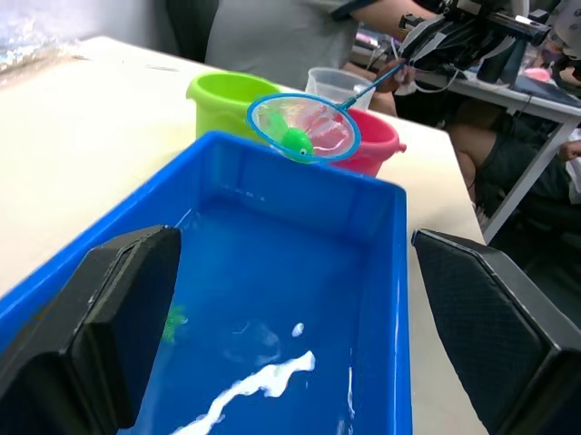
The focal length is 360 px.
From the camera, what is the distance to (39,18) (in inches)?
26.41

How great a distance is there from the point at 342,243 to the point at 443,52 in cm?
18.9

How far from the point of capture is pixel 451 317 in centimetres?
8.1

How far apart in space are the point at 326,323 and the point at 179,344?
0.11m

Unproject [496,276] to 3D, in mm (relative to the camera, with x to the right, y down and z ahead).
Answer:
(39, 12, 65)

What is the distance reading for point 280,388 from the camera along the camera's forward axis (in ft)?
0.73

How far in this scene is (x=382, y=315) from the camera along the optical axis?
21.6 centimetres

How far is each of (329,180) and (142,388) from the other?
27.6cm

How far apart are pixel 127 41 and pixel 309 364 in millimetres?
938

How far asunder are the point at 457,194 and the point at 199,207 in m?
0.40

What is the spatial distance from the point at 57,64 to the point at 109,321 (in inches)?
30.37

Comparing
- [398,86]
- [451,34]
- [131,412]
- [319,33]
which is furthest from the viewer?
[319,33]

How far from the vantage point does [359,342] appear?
0.836 feet

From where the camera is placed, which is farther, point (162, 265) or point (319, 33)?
point (319, 33)

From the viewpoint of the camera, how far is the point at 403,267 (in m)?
0.23

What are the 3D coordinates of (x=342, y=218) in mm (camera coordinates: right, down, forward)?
(55, 5, 343)

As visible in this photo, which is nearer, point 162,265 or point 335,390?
point 162,265

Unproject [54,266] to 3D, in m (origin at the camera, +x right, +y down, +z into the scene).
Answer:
(-0.121, 0.028, 0.188)

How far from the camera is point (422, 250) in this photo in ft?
0.31

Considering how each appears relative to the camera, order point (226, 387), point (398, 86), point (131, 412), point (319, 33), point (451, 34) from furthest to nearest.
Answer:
point (319, 33)
point (398, 86)
point (451, 34)
point (226, 387)
point (131, 412)

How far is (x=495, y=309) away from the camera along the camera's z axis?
2.55 inches

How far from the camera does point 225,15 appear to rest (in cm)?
91.8
